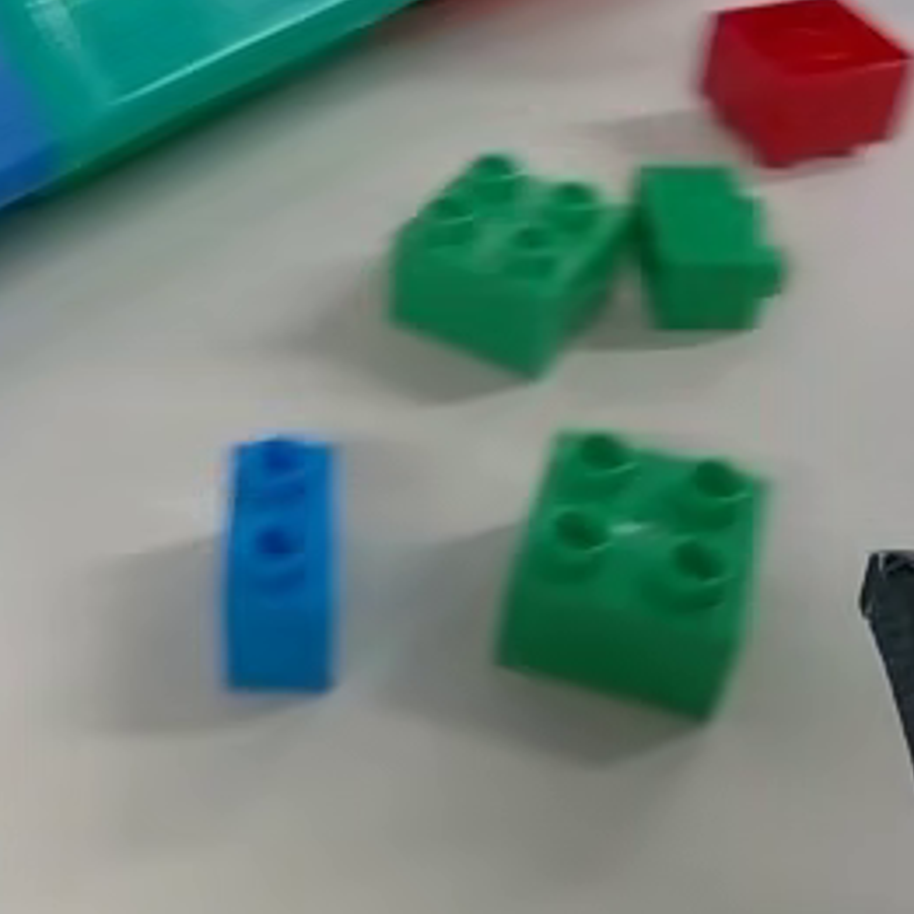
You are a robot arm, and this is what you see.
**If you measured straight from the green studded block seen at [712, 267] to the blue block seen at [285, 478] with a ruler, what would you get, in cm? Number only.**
9.5

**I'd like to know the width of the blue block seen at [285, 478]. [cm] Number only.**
1.5

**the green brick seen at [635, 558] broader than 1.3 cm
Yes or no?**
yes

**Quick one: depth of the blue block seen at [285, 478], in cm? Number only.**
19.5

